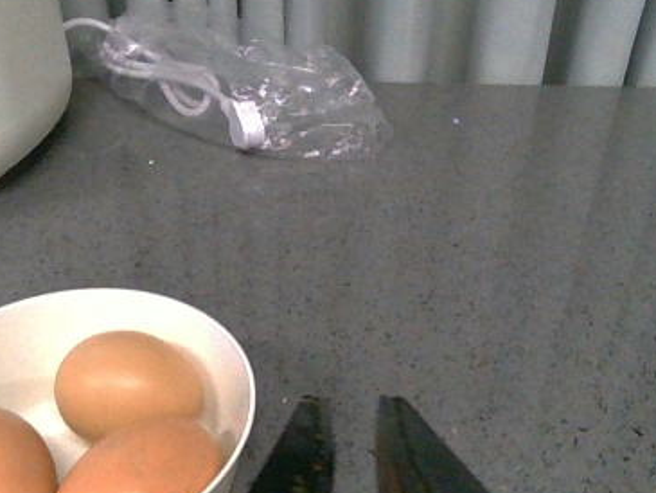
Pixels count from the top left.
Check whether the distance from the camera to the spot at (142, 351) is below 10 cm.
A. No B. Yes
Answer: A
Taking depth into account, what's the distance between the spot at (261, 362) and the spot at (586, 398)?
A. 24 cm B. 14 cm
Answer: B
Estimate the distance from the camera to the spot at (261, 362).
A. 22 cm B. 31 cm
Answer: B
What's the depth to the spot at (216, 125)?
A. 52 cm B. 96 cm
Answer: A
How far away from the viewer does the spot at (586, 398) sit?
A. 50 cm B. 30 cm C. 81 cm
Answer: B
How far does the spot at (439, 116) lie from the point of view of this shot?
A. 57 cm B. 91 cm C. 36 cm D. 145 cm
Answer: A
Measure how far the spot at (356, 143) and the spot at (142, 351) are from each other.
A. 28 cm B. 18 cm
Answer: A
